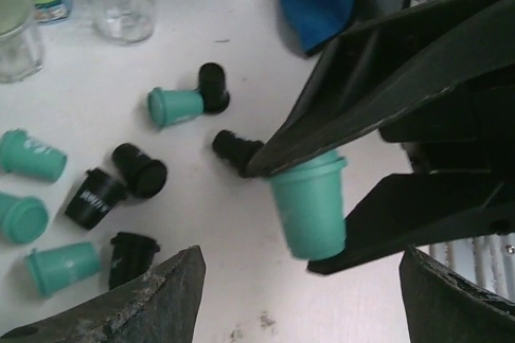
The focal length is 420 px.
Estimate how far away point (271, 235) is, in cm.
35.6
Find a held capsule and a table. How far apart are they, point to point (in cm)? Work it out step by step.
Held capsule: at (309, 208), depth ≈ 16.3 cm
Table: at (55, 200), depth ≈ 33.2 cm
Gap in the image plane ≈ 19.2 cm
Depth gap = 33.2 - 16.3 = 16.9 cm
Total distance = √(gap in the image plane² + depth gap²) = √(19.2² + 16.9²) = 25.6 cm
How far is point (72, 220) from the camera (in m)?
0.308
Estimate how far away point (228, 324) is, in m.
0.313
